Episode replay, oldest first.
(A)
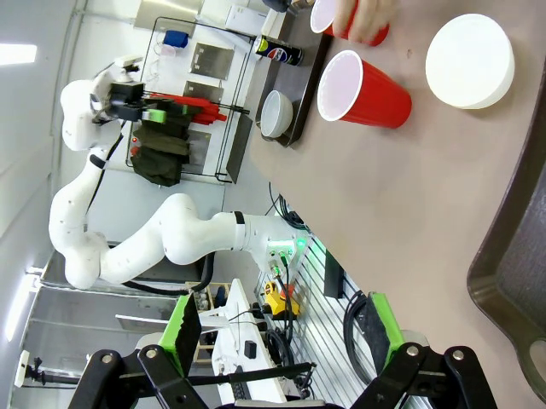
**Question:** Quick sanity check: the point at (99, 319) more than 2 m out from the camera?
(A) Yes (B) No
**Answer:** A

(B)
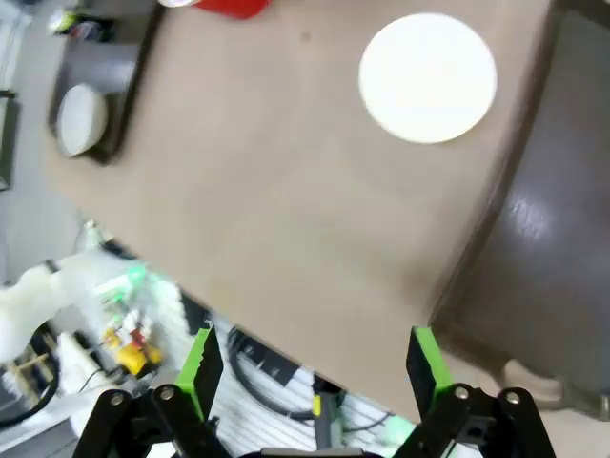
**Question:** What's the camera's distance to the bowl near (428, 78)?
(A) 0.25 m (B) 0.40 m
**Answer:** A

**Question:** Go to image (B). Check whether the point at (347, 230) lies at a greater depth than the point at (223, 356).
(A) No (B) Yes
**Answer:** A

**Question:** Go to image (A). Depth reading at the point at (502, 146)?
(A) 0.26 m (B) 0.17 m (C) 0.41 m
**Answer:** A

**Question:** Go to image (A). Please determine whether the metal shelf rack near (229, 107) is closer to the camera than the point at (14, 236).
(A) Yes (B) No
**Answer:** B

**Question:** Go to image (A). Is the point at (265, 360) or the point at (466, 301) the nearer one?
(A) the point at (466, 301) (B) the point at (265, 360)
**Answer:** A

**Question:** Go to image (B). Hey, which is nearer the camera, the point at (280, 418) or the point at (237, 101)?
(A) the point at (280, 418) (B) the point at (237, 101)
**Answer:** B

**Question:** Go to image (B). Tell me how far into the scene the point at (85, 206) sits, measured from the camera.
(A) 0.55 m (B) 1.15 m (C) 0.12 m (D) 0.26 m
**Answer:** A

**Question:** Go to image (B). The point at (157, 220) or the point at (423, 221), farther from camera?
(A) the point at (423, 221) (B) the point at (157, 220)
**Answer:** B

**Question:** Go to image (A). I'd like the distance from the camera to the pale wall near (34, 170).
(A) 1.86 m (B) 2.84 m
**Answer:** B

